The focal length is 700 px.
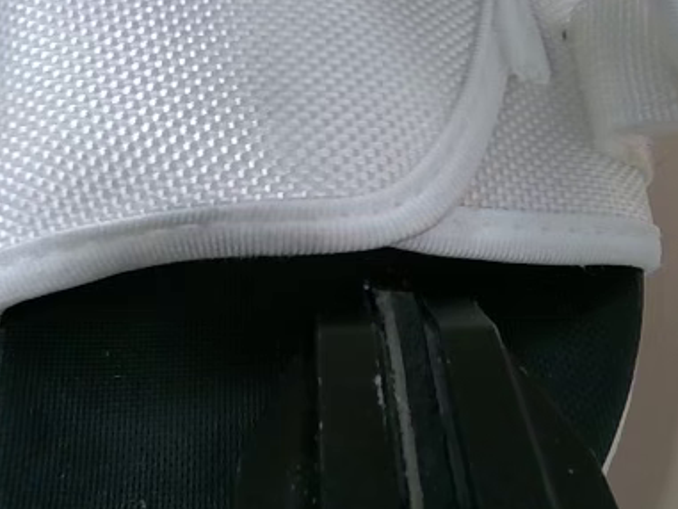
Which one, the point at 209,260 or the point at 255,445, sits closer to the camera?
the point at 255,445

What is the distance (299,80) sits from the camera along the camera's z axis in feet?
0.287

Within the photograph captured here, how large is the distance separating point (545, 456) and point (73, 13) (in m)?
0.079

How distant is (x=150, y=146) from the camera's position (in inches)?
3.28

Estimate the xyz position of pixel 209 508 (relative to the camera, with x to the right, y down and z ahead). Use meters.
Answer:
(-0.017, 0.032, 0.088)

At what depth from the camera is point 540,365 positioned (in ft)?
0.335

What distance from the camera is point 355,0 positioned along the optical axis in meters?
0.096

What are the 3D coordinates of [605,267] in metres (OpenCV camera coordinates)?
(0.042, 0.002, 0.110)

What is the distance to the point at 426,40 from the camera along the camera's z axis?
0.097 meters

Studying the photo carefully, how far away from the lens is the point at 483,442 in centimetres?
6.3

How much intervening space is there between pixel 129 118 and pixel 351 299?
0.037m

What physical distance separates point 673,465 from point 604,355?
2.6cm

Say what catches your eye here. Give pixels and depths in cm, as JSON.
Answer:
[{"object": "black footbed", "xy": [134, 451], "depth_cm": 8.9}]

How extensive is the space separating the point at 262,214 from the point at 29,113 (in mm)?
35

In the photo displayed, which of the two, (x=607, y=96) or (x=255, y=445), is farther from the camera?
(x=607, y=96)

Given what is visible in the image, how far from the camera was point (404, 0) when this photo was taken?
9.9 centimetres

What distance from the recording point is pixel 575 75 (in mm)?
106
